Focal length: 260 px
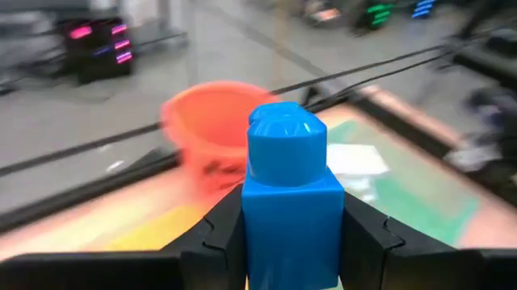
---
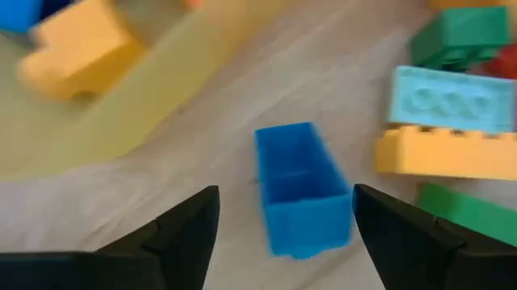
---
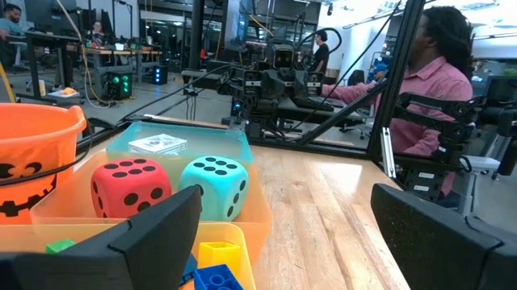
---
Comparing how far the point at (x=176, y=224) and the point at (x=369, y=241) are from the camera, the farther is the point at (x=369, y=241).
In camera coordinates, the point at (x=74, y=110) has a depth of 14.0 inches.
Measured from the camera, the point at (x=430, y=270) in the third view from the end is 1.8 inches away.
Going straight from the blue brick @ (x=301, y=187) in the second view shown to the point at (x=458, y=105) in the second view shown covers 3.9 inches.
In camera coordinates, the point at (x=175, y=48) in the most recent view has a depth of 182.2 inches.
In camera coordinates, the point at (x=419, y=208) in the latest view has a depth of 3.1 inches.
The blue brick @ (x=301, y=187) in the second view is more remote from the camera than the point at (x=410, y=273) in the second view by 2.8 inches.
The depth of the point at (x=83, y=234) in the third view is 10.0 inches.
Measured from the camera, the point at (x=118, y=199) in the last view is 12.3 inches away.
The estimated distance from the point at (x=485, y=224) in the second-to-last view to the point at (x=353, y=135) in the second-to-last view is 3.0 inches.
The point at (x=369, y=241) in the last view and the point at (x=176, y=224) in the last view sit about 15.5 inches from each other.
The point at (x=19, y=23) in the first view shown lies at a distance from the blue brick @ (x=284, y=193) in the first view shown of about 118.2 inches.
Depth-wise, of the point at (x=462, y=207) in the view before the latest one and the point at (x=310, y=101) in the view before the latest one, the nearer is the point at (x=462, y=207) in the view before the latest one.
